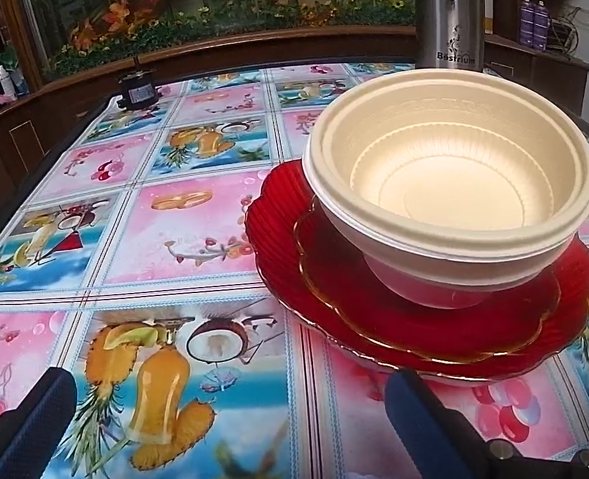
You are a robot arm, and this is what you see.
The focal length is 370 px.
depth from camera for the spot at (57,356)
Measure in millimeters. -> 180
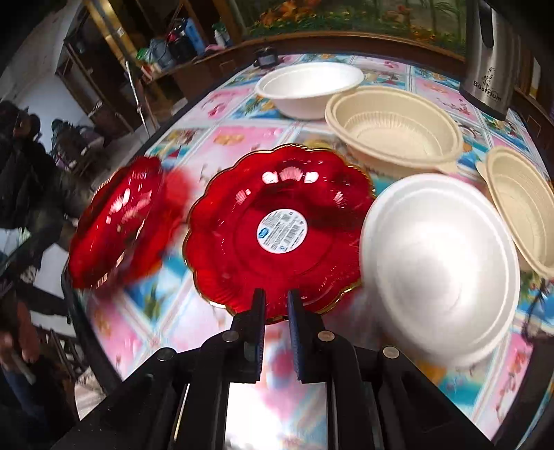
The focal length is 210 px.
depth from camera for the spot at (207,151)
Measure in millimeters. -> 280
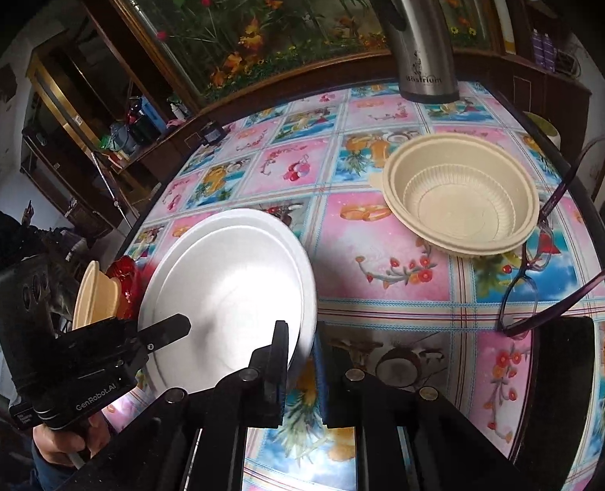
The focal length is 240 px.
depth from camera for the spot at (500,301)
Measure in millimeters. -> 137
